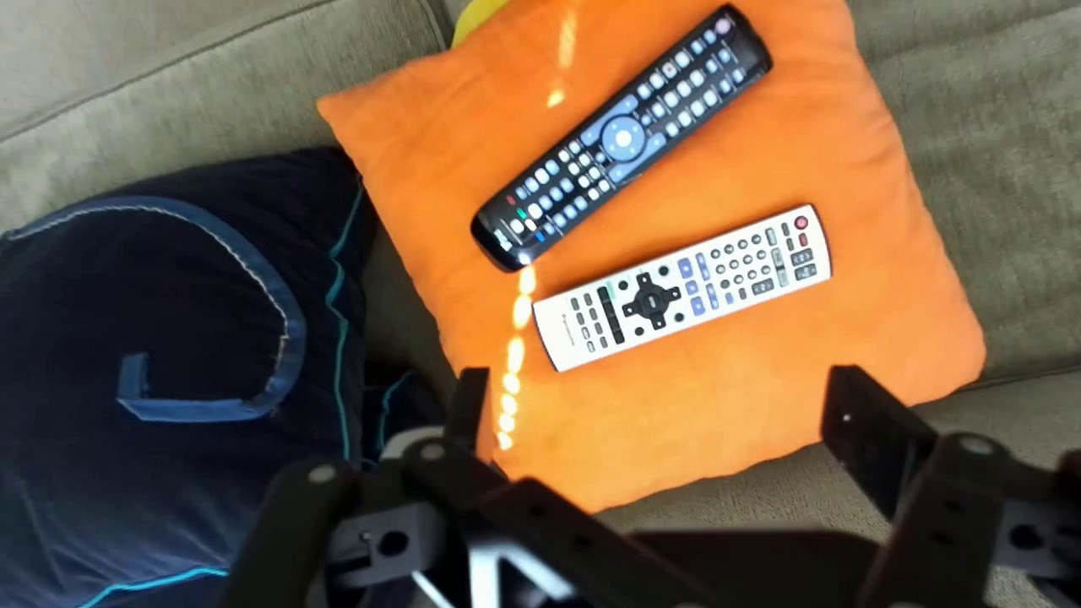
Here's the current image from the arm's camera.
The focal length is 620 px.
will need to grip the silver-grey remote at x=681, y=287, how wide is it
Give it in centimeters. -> 5.0
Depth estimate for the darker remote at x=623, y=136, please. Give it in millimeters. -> 378
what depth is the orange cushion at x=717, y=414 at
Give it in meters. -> 0.427
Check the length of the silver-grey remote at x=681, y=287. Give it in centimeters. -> 19.4
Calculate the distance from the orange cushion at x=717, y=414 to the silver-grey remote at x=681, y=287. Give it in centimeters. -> 9.6
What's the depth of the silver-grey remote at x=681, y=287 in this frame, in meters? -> 0.400
